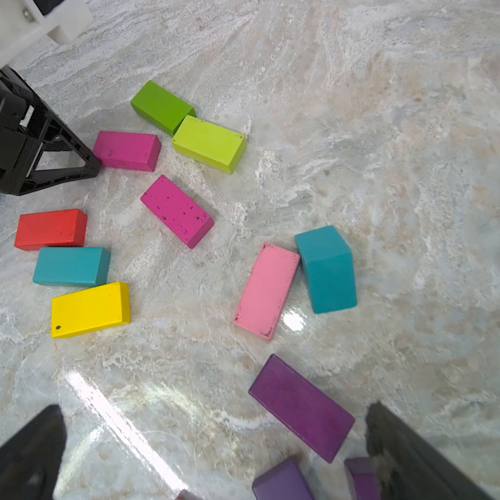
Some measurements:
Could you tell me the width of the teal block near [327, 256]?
From the image, the width of the teal block near [327, 256] is estimated at 3 centimeters.
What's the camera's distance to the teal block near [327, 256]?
The scene depth at the teal block near [327, 256] is 21 centimeters.
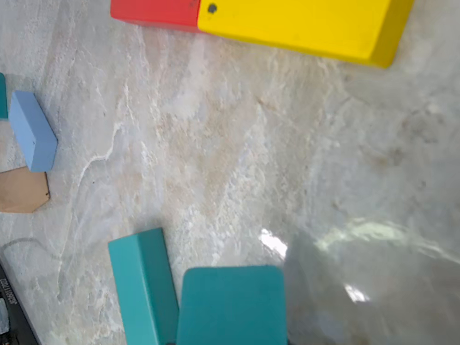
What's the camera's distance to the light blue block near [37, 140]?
The scene depth at the light blue block near [37, 140] is 22 centimeters.
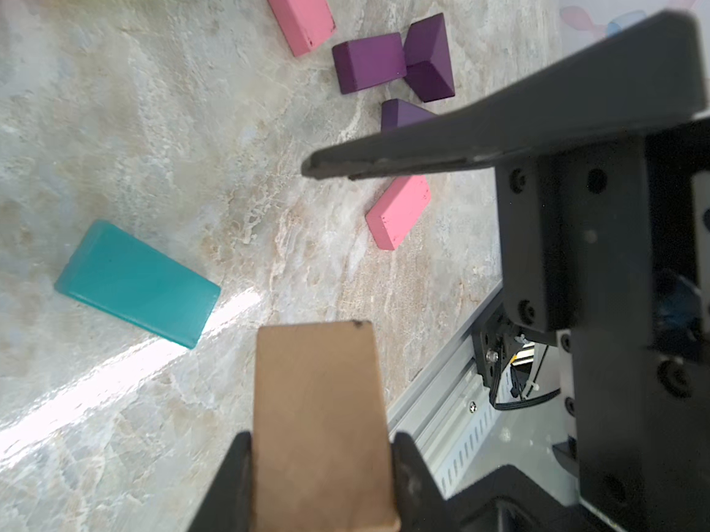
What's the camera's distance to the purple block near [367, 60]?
The scene depth at the purple block near [367, 60] is 27 centimeters.
